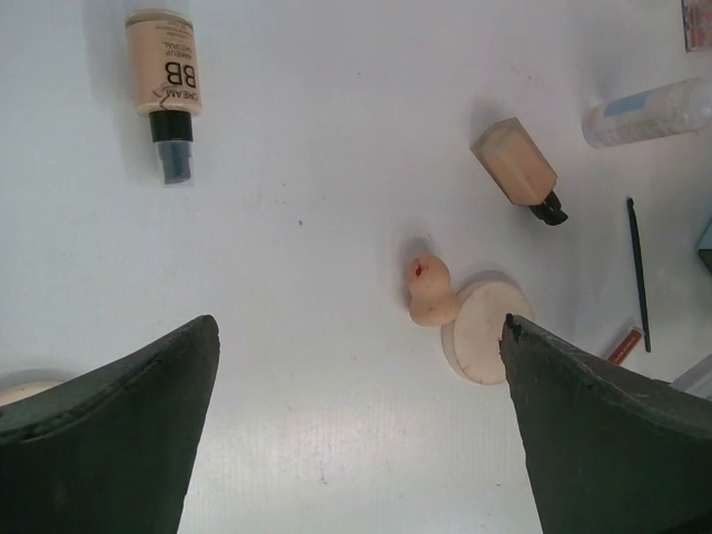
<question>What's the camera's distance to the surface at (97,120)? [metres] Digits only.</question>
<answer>0.283</answer>
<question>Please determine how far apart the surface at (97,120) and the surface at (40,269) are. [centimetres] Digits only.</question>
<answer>9.3</answer>
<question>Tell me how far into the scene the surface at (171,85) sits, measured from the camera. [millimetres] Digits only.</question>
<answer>266</answer>
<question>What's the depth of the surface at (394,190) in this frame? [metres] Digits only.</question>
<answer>0.364</answer>
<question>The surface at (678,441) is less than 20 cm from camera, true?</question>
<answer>yes</answer>
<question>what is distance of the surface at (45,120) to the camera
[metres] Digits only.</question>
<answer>0.272</answer>
